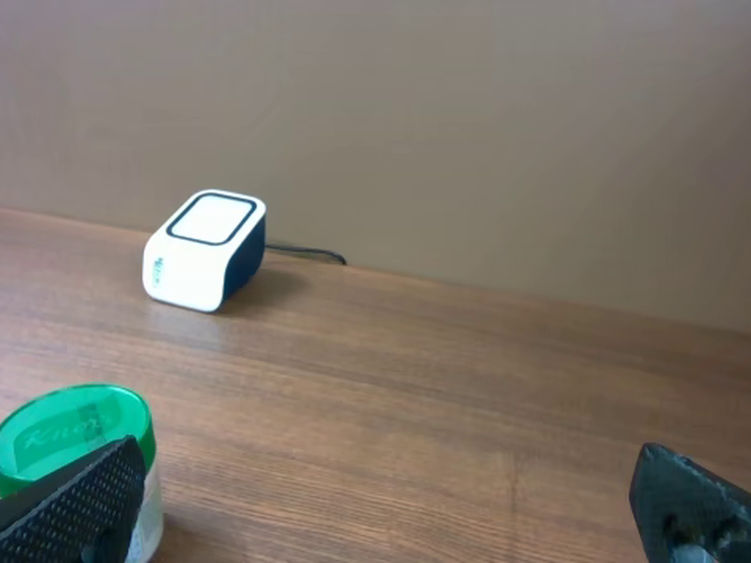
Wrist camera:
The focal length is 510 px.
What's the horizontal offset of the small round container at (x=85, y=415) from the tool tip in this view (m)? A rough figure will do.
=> left 0.14 m
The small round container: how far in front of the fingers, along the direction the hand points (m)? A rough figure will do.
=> 0.12 m
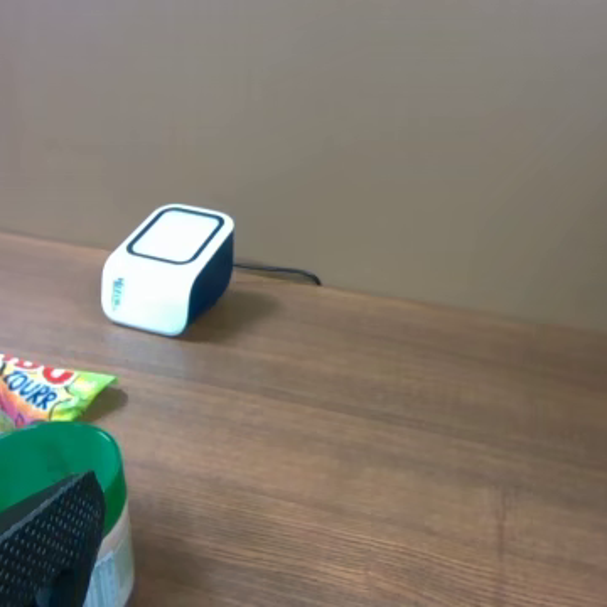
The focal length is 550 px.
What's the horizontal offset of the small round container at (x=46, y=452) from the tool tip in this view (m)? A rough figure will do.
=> left 0.14 m
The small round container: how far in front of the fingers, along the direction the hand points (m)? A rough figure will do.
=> 0.11 m
